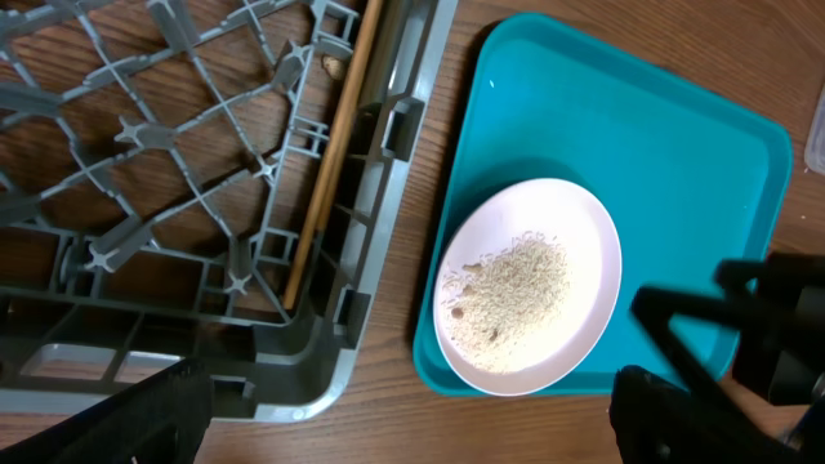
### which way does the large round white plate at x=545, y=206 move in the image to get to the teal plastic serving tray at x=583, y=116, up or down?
Up

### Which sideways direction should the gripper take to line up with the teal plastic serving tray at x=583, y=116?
Right

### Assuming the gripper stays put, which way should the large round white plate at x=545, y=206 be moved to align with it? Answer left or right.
Left

